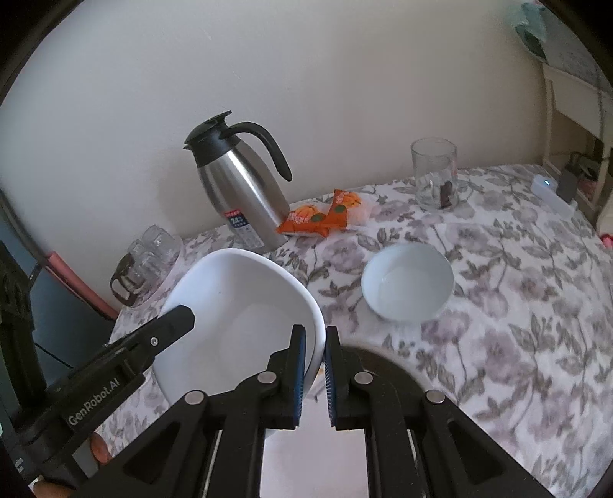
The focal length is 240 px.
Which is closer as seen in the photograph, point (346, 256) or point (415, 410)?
point (415, 410)

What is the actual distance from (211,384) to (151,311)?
506 mm

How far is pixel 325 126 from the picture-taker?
0.42 m

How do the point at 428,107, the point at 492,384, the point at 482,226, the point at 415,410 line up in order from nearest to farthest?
1. the point at 415,410
2. the point at 492,384
3. the point at 482,226
4. the point at 428,107

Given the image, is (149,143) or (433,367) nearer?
(433,367)

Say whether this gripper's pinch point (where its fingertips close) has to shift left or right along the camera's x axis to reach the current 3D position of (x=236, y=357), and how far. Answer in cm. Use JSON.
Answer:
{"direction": "left", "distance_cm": 5.3}

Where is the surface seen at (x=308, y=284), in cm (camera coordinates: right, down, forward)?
(-0.3, 2.3, 37.9)

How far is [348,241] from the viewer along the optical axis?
1.329 feet

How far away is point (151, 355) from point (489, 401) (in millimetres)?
319

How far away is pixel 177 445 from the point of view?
0.04 meters

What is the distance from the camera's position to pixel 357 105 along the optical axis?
383 mm

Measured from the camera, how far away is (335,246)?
1.342 feet

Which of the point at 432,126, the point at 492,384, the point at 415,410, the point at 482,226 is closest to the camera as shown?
the point at 415,410

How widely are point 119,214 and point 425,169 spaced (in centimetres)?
90.3

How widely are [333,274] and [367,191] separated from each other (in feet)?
0.71

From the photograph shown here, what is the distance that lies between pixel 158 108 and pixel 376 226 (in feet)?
1.86

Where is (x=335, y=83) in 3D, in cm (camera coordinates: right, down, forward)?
(4.8, -36.3, 35.1)

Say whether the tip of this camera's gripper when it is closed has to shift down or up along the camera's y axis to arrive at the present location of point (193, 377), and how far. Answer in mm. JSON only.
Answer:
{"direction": "down", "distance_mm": 39}

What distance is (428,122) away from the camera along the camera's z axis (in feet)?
1.26

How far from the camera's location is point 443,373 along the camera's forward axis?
0.732 feet

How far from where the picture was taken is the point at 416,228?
356mm

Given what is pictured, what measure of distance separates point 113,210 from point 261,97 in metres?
0.65

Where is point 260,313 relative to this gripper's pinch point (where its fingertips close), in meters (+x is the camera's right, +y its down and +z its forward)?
(-0.034, -0.008, 0.022)

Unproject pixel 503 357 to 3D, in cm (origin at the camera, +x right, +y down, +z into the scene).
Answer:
(23.3, 10.6, 19.7)

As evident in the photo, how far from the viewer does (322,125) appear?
1.392 ft

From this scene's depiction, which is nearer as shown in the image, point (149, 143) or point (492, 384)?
point (492, 384)

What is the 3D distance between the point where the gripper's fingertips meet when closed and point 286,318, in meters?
0.02
